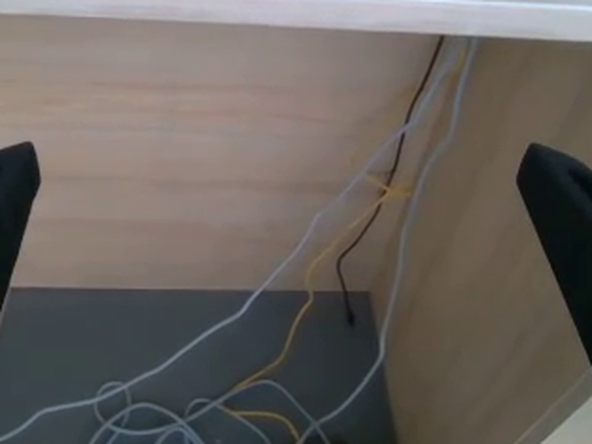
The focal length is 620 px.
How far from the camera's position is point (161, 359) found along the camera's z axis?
1144 mm

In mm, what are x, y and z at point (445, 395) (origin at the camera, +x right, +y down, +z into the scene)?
(215, 252, 940)

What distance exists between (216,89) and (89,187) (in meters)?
0.29

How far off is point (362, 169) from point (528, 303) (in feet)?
1.28

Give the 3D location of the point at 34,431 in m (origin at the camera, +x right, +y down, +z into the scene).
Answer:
(-0.445, 0.359, 1.039)

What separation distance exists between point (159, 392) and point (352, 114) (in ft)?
1.95

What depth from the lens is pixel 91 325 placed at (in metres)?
1.16

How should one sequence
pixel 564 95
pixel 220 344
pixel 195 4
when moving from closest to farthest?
pixel 195 4, pixel 564 95, pixel 220 344

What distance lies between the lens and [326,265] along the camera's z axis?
120.5 centimetres

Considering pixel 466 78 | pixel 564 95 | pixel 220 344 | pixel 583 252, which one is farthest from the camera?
pixel 220 344

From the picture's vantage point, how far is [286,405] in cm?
113.3

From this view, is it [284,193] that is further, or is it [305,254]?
[305,254]

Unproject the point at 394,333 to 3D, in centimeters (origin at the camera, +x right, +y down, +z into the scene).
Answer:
(17.1, 19.7, 113.0)

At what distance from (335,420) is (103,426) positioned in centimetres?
40.7

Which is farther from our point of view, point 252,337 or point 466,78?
point 252,337

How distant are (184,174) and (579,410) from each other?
63.5 cm

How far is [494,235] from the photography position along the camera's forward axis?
787mm

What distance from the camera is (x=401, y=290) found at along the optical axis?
1.08 meters

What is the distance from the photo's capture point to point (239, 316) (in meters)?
1.22

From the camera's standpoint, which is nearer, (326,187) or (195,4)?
(195,4)

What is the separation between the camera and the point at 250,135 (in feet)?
3.13

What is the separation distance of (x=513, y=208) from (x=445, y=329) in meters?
0.26

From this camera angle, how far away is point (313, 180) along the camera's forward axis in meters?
1.05
